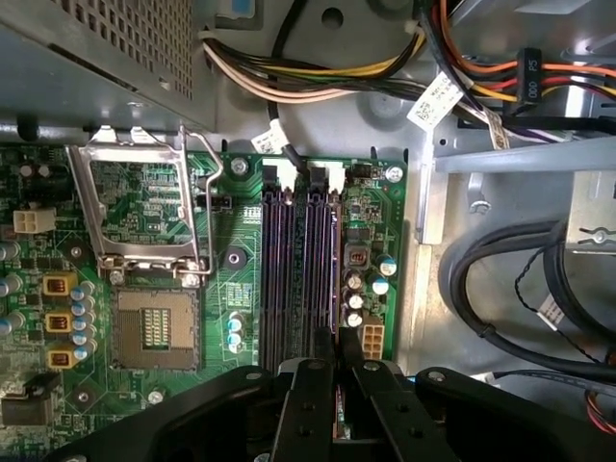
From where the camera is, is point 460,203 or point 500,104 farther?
point 460,203

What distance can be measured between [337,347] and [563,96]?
6.33 inches

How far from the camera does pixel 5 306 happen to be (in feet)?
0.601

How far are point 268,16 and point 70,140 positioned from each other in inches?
4.31

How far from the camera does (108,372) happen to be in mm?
190

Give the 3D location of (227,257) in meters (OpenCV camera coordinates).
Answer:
(-0.039, 0.010, 0.182)

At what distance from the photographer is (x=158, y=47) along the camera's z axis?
0.106 m

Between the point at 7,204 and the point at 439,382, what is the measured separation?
0.647 feet

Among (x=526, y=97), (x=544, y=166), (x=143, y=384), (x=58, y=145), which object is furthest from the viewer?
(x=143, y=384)

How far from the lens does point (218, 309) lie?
187 mm

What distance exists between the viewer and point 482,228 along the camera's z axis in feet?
0.652

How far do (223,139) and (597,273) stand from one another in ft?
0.687

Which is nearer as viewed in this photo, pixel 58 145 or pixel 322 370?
pixel 322 370

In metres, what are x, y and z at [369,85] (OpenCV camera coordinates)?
(0.027, -0.068, 0.170)

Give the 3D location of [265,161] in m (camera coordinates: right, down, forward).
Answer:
(-0.020, -0.034, 0.175)

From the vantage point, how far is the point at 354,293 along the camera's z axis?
0.180 m

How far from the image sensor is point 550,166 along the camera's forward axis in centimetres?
9.8

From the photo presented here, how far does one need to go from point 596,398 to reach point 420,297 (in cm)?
11.8

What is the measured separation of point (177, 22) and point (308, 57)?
0.236 ft

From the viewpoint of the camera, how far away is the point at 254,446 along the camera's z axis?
4.08 inches

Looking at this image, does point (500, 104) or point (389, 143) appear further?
point (389, 143)

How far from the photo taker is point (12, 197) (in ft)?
0.571

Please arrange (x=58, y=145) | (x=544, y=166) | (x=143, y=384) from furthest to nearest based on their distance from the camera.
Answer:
1. (x=143, y=384)
2. (x=58, y=145)
3. (x=544, y=166)
